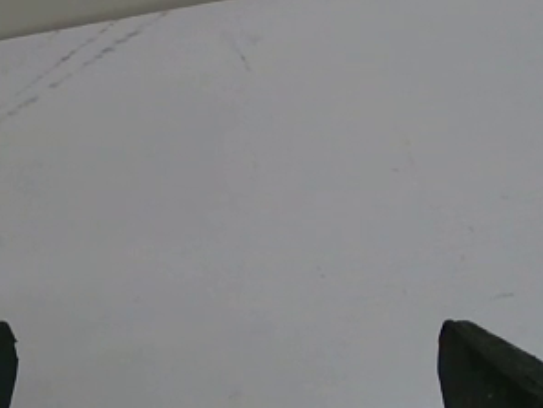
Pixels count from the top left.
Q1. How far away does point (439, 172) sit from the point where this was shot? (Unit: millimetres)
A1. 430

Q2. Depth estimate for point (249, 209), please. (Unit: millimetres)
A2. 421

Q3. Camera distance of point (247, 79)? (Unit: millimetres)
A3. 483

